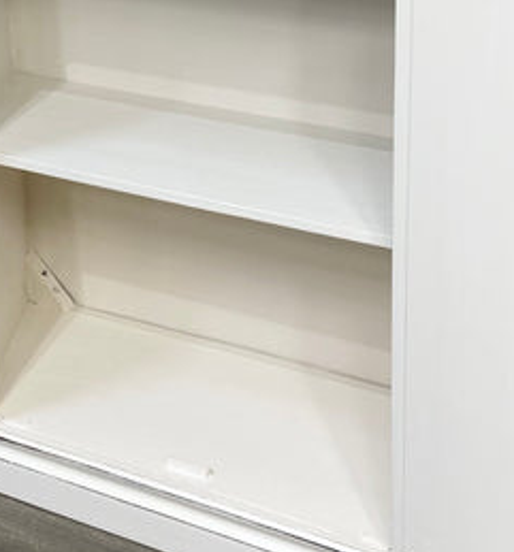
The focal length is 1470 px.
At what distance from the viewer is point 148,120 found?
79.4 inches

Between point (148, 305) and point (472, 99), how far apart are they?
943mm

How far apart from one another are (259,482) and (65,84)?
66 centimetres

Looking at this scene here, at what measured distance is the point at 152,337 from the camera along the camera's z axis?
2.23 metres

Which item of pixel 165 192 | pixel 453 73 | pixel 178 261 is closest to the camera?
pixel 453 73

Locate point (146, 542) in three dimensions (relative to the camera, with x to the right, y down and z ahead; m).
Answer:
(-0.14, 0.34, 1.93)

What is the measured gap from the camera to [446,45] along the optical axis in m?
1.42

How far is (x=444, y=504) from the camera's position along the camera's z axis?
5.32ft

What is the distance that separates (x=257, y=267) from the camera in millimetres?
2116

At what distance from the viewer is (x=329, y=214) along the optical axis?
1.71 meters

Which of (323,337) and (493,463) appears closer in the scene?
(493,463)

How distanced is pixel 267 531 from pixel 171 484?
153 millimetres

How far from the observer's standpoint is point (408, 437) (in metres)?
1.65

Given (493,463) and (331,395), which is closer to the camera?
(493,463)

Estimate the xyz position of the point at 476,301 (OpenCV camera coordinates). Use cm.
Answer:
(22, 3, 149)

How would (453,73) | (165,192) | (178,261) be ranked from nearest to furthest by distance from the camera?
(453,73), (165,192), (178,261)

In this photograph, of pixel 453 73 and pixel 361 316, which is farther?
pixel 361 316

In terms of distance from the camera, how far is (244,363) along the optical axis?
2.15 metres

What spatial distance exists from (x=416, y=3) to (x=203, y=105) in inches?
25.4

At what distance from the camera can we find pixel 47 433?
2018 mm

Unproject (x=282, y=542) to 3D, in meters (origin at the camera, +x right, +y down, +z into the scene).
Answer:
(0.03, 0.32, 1.81)

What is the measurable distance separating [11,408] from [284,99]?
58cm

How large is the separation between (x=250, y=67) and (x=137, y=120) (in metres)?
0.18
